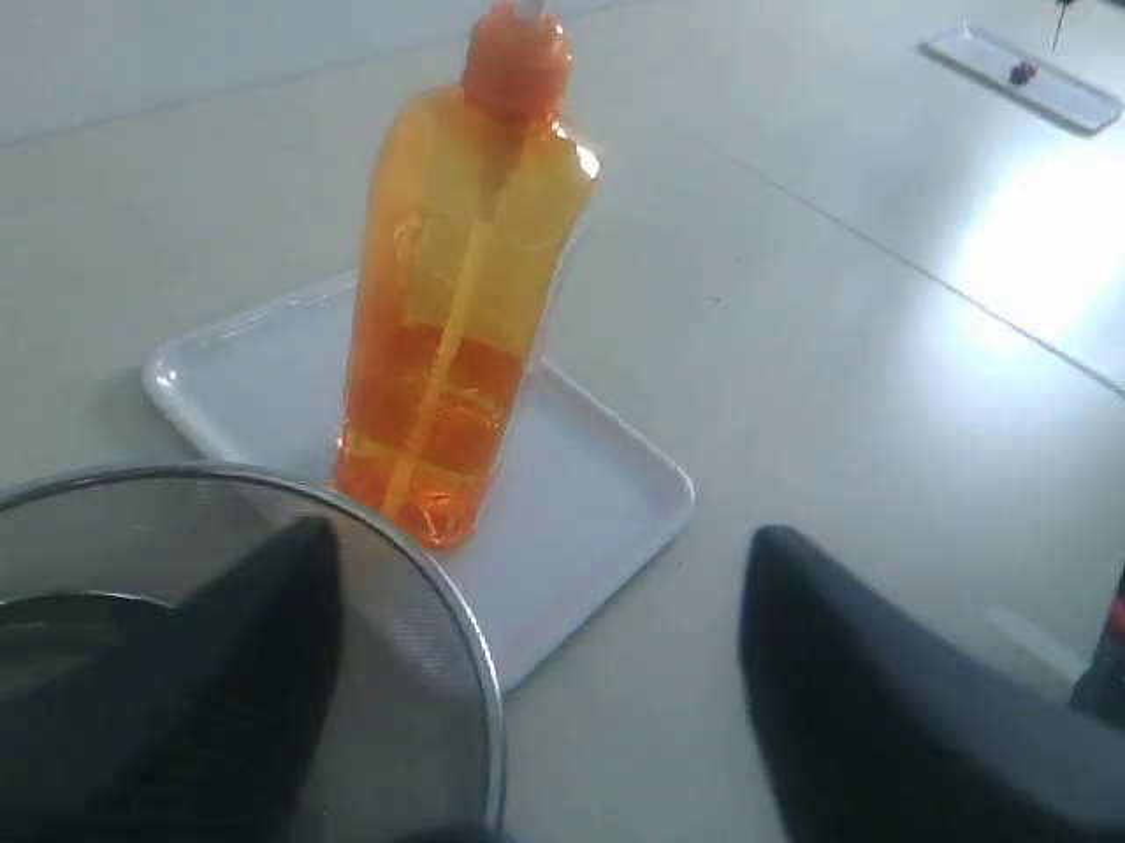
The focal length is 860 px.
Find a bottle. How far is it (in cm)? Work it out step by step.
Pixel: (454, 336)
Endpoints: (365, 234), (551, 299)
Size in the image = sqrt((551 - 365)^2 + (299 - 234)^2) = 197 px
True size: about 7.3 cm
Depth = focal length * true size / size in the image = 860 * 7.3 / 197 = 31.9 cm
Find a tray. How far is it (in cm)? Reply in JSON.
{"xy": [589, 501], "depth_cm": 47.3}
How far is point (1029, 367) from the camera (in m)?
0.657
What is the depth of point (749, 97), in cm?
95.2
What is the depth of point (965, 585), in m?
0.481
